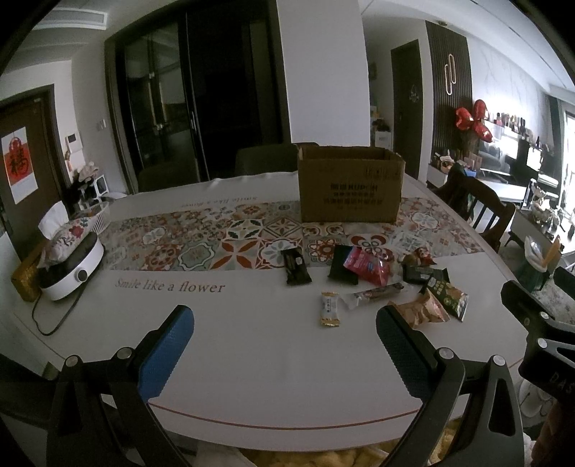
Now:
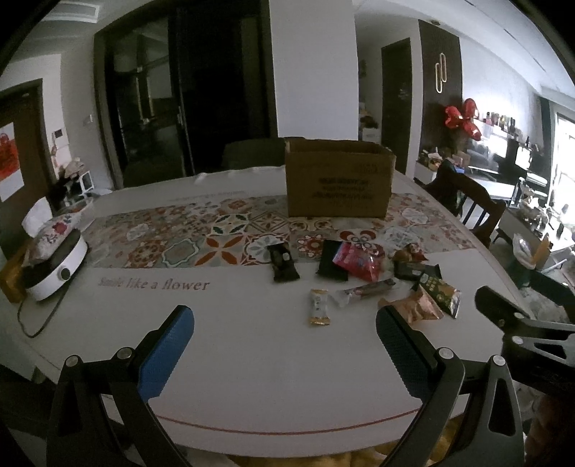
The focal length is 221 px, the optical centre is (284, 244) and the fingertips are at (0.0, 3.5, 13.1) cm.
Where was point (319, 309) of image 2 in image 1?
[329, 311]
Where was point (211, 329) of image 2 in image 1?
[221, 330]
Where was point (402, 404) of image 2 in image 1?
[403, 403]
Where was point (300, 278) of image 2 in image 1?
[312, 281]
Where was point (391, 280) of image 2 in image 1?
[400, 283]
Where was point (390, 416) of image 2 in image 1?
[394, 415]
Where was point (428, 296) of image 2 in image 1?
[435, 299]
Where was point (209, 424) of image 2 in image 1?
[217, 418]
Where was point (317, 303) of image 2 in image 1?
[327, 305]
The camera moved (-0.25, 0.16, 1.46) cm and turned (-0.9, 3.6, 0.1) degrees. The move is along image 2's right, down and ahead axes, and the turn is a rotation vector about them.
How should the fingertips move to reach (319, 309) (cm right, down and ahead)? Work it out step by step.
Match in image 1: (329, 311)
Lens distortion: small
Without the rotation = (329, 311) rotated by (0.9, -3.6, -0.1) degrees = (315, 306)
Disparity in x = 315 − 319 = -4 px, too small to triangulate
Depth ≈ 28.3 cm
Right of the camera ≈ 4.6 cm
Down from the camera ≈ 8.7 cm
Offset = (right, down, depth) − fingertips = (4.6, 8.7, 28.3) − (0.0, 3.5, 13.1) = (4.6, 5.2, 15.2) cm
Would closing now pinch that exact spot? no
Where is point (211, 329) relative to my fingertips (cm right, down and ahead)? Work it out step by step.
Match in image 1: (221, 330)
Lens distortion: small
Without the rotation = (221, 330) rotated by (0.9, -3.6, -0.1) degrees = (206, 328)
Disparity in x = 206 − 211 = -5 px, too small to triangulate
Depth ≈ 27.1 cm
Right of the camera ≈ -9.9 cm
Down from the camera ≈ 11.5 cm
Offset = (right, down, depth) − fingertips = (-9.9, 11.5, 27.1) − (0.0, 3.5, 13.1) = (-9.9, 8.0, 14.0) cm
Would closing now pinch that exact spot? no
